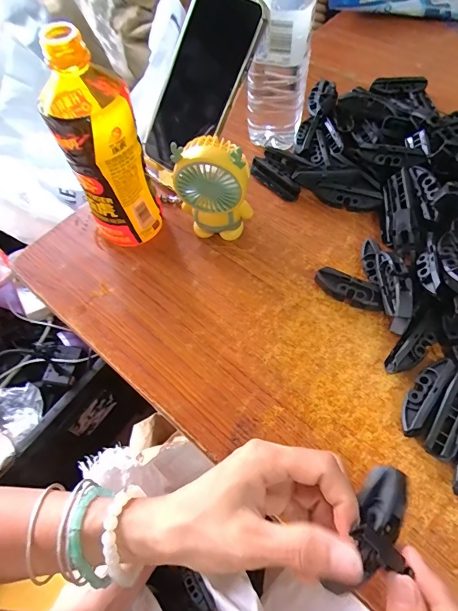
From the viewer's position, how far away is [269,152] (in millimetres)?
456

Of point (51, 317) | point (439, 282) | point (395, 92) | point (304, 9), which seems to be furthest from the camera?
point (51, 317)

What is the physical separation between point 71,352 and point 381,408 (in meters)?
0.53

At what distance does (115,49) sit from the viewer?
1.46m

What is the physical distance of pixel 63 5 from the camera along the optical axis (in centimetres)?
107.2

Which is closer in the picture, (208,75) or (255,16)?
(255,16)

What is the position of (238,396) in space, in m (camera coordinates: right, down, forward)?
(0.008, 0.078, 0.322)

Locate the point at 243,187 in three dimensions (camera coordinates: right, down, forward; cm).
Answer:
(1.3, -10.6, 33.8)

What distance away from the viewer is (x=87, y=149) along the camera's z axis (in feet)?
1.00

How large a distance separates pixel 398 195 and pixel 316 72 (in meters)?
0.27

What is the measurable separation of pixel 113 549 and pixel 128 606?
0.26m

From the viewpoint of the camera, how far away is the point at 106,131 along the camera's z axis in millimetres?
293

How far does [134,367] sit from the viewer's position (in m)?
0.34

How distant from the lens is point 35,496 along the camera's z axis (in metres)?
0.26

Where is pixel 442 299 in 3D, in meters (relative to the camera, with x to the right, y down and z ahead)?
(0.177, -0.005, 0.312)

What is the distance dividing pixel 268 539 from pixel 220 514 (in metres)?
0.03

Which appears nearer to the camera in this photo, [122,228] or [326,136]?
[122,228]

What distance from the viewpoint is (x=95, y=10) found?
4.750ft

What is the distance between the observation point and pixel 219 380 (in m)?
0.33

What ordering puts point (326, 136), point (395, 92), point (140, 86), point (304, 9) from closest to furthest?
point (304, 9)
point (326, 136)
point (395, 92)
point (140, 86)

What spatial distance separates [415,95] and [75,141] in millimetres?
434

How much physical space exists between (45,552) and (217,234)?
309 millimetres

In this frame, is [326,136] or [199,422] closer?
[199,422]
